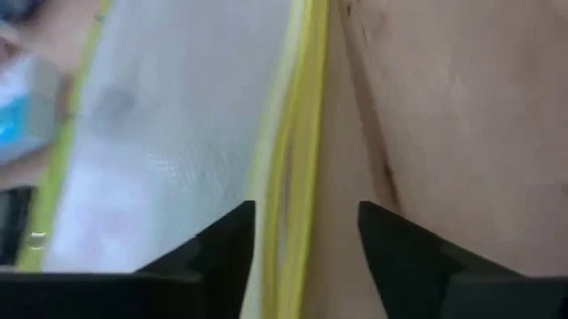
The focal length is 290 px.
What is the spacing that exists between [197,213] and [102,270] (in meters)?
0.09

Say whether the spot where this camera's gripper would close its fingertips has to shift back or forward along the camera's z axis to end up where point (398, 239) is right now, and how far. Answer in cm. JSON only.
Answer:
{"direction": "back", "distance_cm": 3.3}

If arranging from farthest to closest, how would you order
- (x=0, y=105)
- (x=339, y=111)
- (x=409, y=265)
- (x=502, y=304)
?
(x=0, y=105), (x=339, y=111), (x=409, y=265), (x=502, y=304)

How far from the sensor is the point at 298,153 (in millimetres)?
167

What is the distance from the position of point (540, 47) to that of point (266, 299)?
18.5 cm

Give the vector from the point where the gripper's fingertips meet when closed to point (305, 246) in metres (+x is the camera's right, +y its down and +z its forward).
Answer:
(0.000, 0.026, 0.044)

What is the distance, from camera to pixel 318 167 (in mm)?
165

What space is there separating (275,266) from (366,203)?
0.07 meters

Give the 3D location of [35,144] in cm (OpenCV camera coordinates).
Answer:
(-23.7, -1.6, 26.9)

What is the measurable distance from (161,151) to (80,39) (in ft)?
0.67

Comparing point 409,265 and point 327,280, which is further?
point 327,280

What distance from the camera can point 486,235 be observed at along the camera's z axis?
127 millimetres

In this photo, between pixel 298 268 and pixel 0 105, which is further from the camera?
pixel 0 105

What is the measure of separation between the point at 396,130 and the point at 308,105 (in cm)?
5.2

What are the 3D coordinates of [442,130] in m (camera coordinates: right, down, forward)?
(0.079, -0.016, 0.144)

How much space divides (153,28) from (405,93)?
0.21 m

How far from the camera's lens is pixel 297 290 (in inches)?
5.90

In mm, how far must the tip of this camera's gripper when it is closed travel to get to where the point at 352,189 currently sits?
53

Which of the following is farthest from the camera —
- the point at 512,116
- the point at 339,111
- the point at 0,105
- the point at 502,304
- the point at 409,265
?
the point at 0,105

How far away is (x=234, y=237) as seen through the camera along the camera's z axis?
0.07m

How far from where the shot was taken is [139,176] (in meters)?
0.22

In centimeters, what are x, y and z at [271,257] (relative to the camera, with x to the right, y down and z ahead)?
(-0.8, 5.2, 15.5)

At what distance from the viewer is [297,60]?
6.92 inches

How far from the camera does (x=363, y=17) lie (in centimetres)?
17.7

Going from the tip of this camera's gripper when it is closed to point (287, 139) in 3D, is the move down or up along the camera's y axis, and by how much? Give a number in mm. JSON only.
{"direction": "up", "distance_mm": 32}

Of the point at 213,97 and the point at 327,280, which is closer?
the point at 327,280

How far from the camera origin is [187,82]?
214mm
